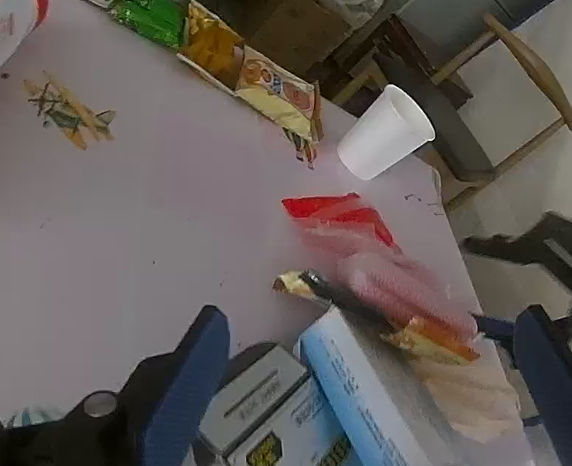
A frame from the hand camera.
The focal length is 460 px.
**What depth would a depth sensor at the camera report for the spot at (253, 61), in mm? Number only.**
422

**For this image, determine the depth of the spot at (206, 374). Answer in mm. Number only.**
105

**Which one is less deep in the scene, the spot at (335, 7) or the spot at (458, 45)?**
spot at (335, 7)

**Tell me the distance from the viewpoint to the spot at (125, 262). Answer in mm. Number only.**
238

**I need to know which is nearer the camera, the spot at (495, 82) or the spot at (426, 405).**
spot at (426, 405)

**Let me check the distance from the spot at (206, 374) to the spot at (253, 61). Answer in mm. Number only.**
375

